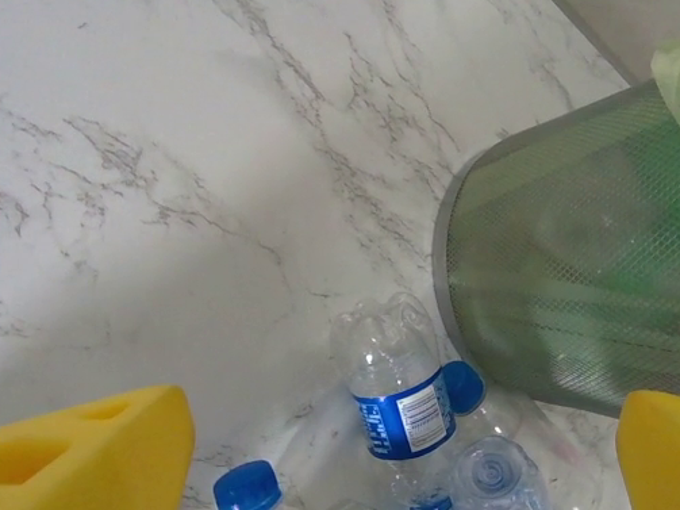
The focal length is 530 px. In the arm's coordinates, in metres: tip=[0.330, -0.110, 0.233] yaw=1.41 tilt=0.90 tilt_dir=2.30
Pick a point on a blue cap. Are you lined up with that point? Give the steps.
Blue cap: pixel (246, 493)
Spot straight below the gripper: (138, 353)
Offset right in the picture ≈ 0.045 m
Offset up in the picture ≈ -0.067 m
Picture right, in the arm's axes = (cos(yaw), sin(yaw)) = (cos(1.41), sin(1.41)) = (0.160, 0.987)
Picture up, in the arm's axes = (-sin(yaw), cos(yaw)) = (-0.987, 0.160)
Move = offset right * picture right + offset up * picture up = 0.045 * (0.160, 0.987) + (-0.067) * (-0.987, 0.160) = (0.073, 0.034) m
Goal = tip + move = (0.330, -0.110) + (0.073, 0.034) = (0.403, -0.076) m
Length of the move = sqrt(0.073^2 + 0.034^2) = 0.081 m
Lined up (within 0.02 m)? 0.081 >= 0.02, so no
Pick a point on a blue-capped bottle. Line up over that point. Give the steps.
Blue-capped bottle: pixel (384, 351)
Spot straight below the gripper: (138, 353)
Offset right in the picture ≈ 0.117 m
Offset up in the picture ≈ 0.002 m
Picture right, in the arm's axes = (cos(yaw), sin(yaw)) = (cos(1.41), sin(1.41)) = (0.160, 0.987)
Picture up, in the arm's axes = (-sin(yaw), cos(yaw)) = (-0.987, 0.160)
Move = offset right * picture right + offset up * picture up = 0.117 * (0.160, 0.987) + 0.002 * (-0.987, 0.160) = (0.017, 0.116) m
Goal = tip + move = (0.330, -0.110) + (0.017, 0.116) = (0.347, 0.006) m
Length of the move = sqrt(0.017^2 + 0.116^2) = 0.117 m
Already lined up (within 0.02 m)? 0.117 >= 0.02, so no
